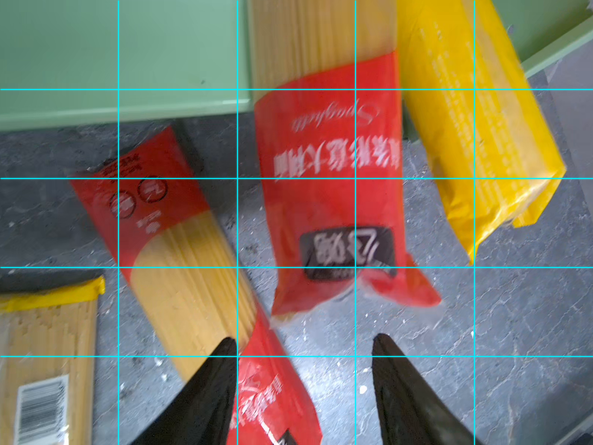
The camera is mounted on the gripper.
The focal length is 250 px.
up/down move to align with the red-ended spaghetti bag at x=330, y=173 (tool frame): 5.7 centimeters up.
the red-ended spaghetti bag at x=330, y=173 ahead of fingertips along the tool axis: 3.3 centimeters.
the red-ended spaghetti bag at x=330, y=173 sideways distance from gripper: 1.0 centimeters to the right.
